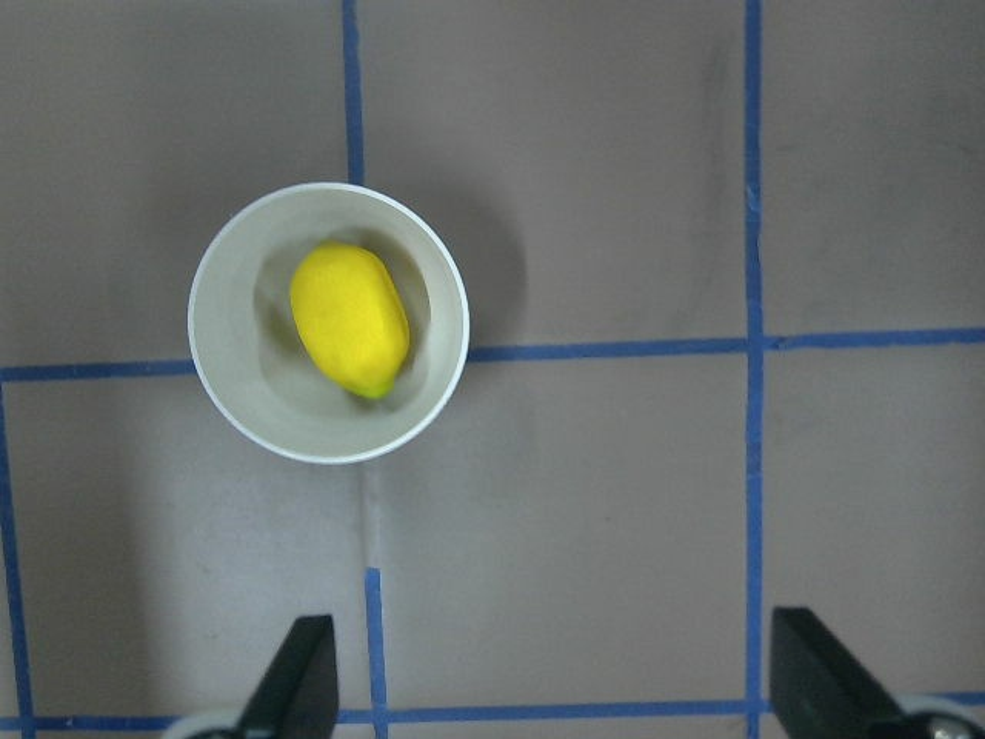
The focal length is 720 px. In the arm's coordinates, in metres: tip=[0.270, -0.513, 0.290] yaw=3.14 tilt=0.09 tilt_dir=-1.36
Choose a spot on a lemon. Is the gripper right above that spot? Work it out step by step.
Lemon: at (350, 319)
Where the gripper would land: (525, 449)
Error right in the picture ≈ -0.096 m
Error up in the picture ≈ 0.082 m
Picture right, in the arm's axes = (cos(yaw), sin(yaw)) = (cos(3.14), sin(3.14)) = (-1.000, 0.002)
Picture up, in the arm's axes = (-sin(yaw), cos(yaw)) = (-0.002, -1.000)
Move = error right × picture right + error up × picture up = -0.096 × (-1.000, 0.002) + 0.082 × (-0.002, -1.000) = (0.096, -0.082) m
New position = tip + move = (0.270, -0.513) + (0.096, -0.082) = (0.366, -0.595) m
Distance to move = √(0.096² + (-0.082)²) = 0.126 m
Lined up (within 0.02 m)? 0.126 ≥ 0.02, so no
